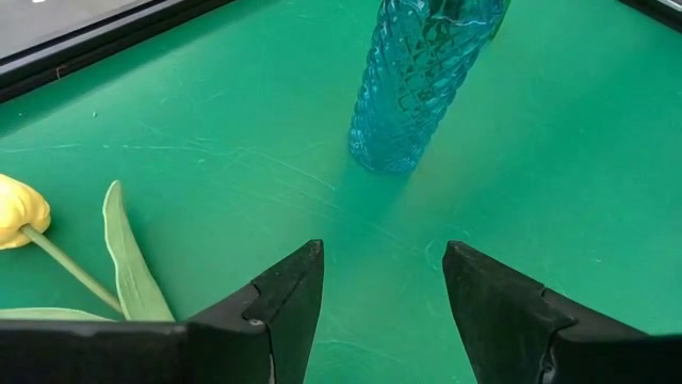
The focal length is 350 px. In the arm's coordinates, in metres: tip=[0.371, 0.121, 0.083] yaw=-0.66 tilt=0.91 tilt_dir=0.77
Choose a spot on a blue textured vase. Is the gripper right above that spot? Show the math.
Blue textured vase: at (432, 32)
Going straight down, the gripper lands at: (335, 315)
Error right in the image ≈ 0.025 m
Error up in the image ≈ 0.094 m
Image right, in the arm's axes = (cos(yaw), sin(yaw)) = (cos(-0.66), sin(-0.66)) = (0.790, -0.613)
Image up, in the arm's axes = (-sin(yaw), cos(yaw)) = (0.613, 0.790)
Move = error right * image right + error up * image up = 0.025 * (0.790, -0.613) + 0.094 * (0.613, 0.790) = (0.077, 0.059) m
Goal = tip + move = (0.371, 0.121) + (0.077, 0.059) = (0.448, 0.180) m
Length of the move = sqrt(0.077^2 + 0.059^2) = 0.097 m
Lined up (within 0.02 m)? 0.097 >= 0.02, so no
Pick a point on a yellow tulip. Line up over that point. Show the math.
Yellow tulip: at (25, 207)
Going straight down, the gripper lands at: (335, 315)
Error right in the image ≈ -0.153 m
Error up in the image ≈ 0.038 m
Image right, in the arm's axes = (cos(yaw), sin(yaw)) = (cos(-0.66), sin(-0.66)) = (0.790, -0.613)
Image up, in the arm's axes = (-sin(yaw), cos(yaw)) = (0.613, 0.790)
Move = error right * image right + error up * image up = -0.153 * (0.790, -0.613) + 0.038 * (0.613, 0.790) = (-0.098, 0.124) m
Goal = tip + move = (0.371, 0.121) + (-0.098, 0.124) = (0.273, 0.245) m
Length of the move = sqrt((-0.098)^2 + 0.124^2) = 0.158 m
Lined up before the move (within 0.02 m)? 0.158 >= 0.02, so no
